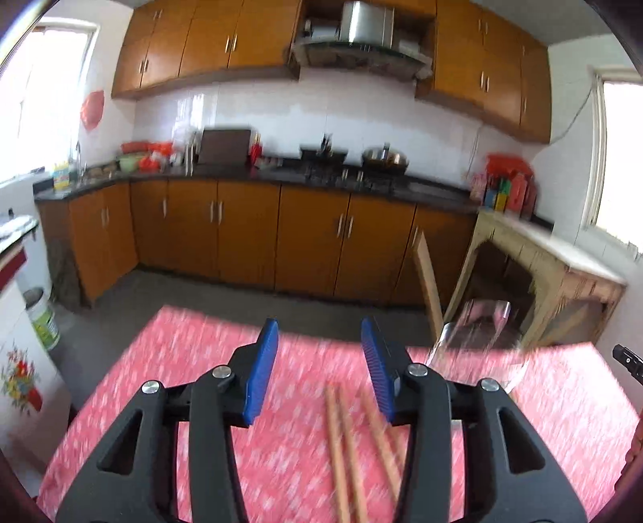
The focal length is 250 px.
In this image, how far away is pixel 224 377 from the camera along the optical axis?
2.85 inches

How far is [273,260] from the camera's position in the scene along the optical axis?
56.04 inches

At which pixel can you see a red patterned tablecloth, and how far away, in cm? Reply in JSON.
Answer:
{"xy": [169, 374], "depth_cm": 28.0}

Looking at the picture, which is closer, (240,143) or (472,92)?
(472,92)

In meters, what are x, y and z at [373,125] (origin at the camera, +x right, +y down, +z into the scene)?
(0.373, -0.964, 1.544)

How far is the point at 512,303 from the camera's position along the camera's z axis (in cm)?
94.6

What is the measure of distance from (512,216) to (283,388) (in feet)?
6.07

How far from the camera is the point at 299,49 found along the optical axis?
3.447ft

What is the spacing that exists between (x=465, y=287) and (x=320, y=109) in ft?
4.99

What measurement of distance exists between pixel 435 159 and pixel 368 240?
919mm

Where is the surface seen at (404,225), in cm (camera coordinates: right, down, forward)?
(45.3, -19.5, 128.5)

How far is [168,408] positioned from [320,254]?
4.375 ft

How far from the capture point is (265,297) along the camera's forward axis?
150.7 centimetres

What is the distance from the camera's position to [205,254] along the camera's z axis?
143.3 centimetres

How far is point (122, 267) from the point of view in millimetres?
1324

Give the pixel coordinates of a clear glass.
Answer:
(478, 342)

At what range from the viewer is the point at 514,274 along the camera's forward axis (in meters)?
1.28

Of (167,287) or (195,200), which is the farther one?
(167,287)

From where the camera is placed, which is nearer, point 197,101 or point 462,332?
point 462,332
